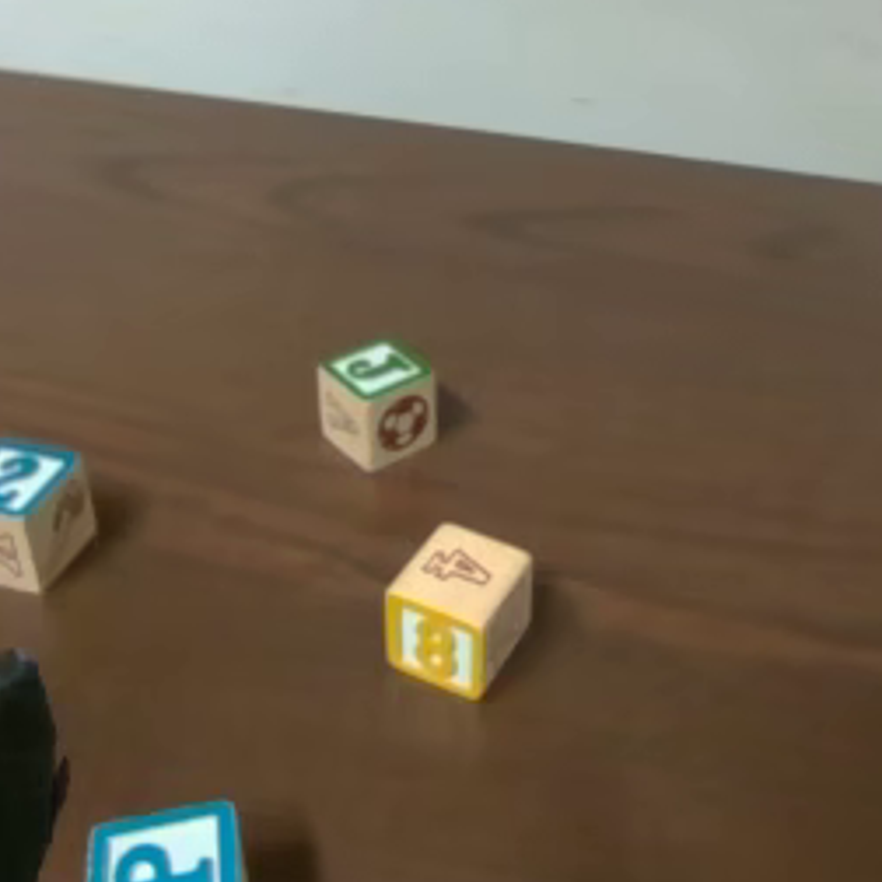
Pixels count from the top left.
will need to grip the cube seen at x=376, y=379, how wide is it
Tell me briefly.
Looks like 4.2 cm.

